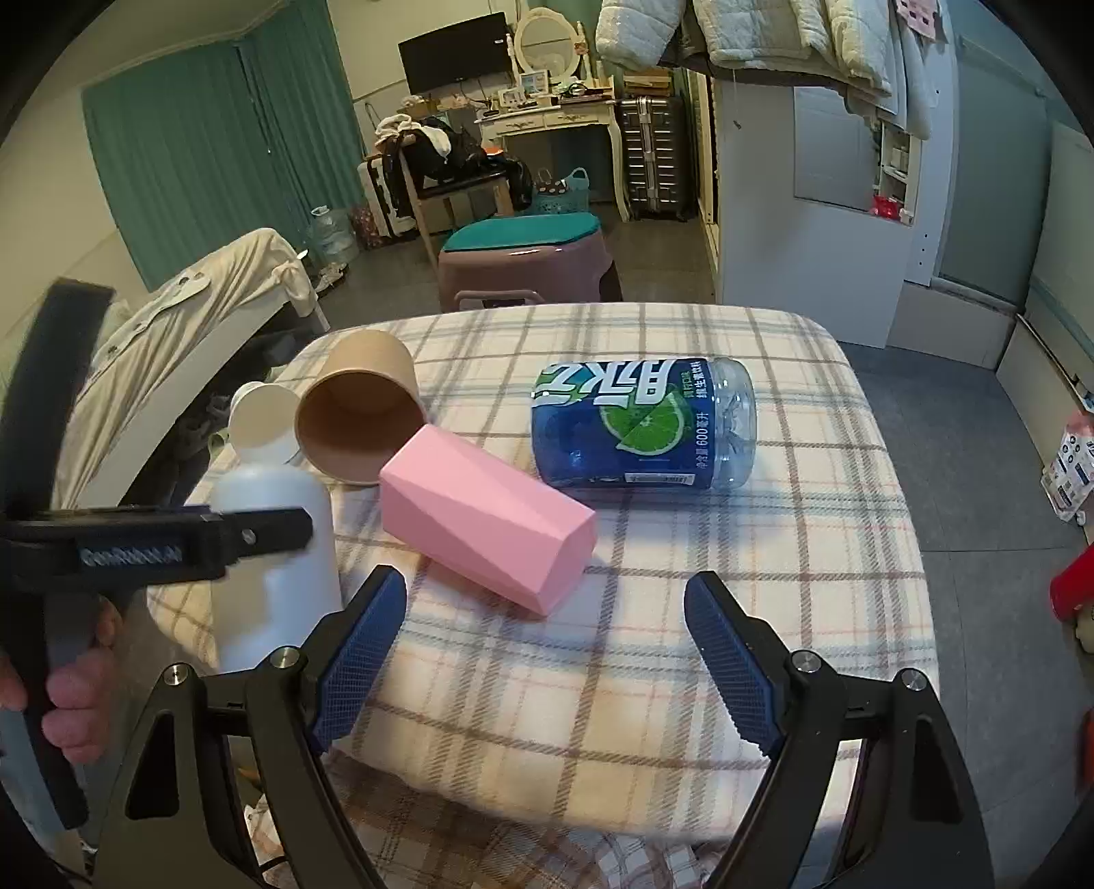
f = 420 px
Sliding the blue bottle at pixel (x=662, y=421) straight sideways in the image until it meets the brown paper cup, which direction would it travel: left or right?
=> Left.
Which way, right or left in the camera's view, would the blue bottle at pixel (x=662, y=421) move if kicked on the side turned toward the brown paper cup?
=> Right.
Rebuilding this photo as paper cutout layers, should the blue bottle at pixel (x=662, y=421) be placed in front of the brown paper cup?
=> Yes.
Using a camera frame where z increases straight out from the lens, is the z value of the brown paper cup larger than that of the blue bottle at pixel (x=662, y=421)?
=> Yes.
